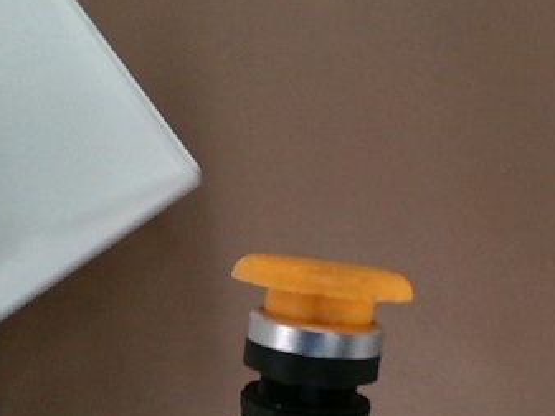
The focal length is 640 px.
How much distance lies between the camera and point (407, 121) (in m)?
0.520

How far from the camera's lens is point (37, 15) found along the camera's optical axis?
311mm

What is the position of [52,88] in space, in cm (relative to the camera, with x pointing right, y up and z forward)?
(-10.1, 5.3, 30.4)

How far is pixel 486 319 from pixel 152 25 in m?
0.352

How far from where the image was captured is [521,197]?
1.669ft

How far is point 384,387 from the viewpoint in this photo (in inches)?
18.84

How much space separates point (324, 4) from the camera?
538 millimetres

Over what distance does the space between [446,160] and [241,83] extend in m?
0.175

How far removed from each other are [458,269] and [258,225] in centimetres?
16.2

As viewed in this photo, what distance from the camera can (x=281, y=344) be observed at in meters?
0.126

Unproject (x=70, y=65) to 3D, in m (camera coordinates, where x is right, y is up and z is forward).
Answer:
(-0.093, 0.064, 0.307)

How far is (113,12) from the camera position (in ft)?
1.756

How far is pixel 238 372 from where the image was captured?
0.481m

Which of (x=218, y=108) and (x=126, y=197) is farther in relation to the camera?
(x=218, y=108)

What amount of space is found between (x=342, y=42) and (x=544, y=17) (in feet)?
0.566

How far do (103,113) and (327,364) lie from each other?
0.695 feet

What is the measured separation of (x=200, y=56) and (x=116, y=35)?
0.221ft

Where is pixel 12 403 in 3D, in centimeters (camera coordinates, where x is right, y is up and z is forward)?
(-19.6, -14.6, 47.6)

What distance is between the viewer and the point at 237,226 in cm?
50.3

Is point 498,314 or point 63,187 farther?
point 498,314

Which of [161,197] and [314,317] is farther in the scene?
[161,197]

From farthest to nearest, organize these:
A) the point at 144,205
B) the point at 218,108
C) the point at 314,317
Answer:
the point at 218,108 → the point at 144,205 → the point at 314,317

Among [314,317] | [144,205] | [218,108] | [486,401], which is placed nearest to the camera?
[314,317]
